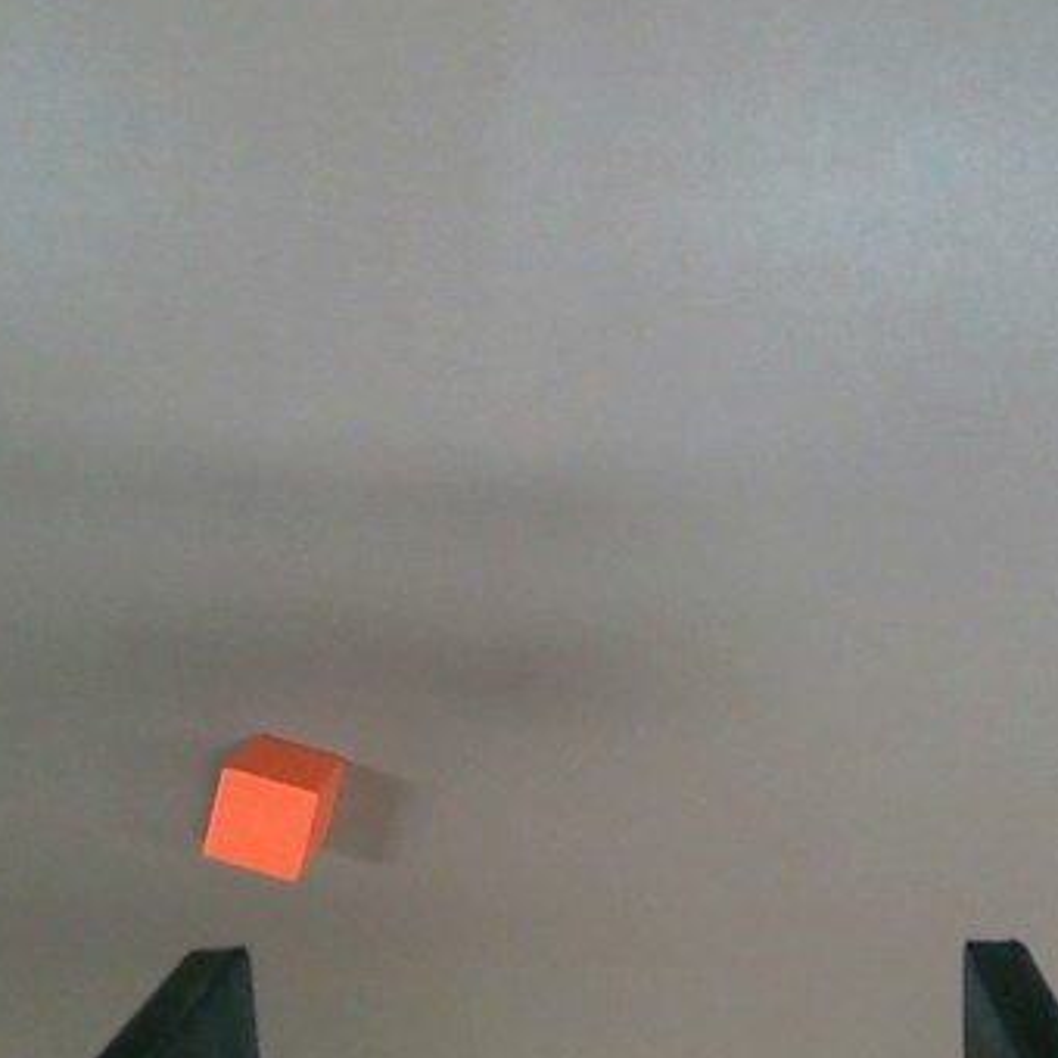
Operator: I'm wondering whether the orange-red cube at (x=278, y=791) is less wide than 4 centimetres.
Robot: no
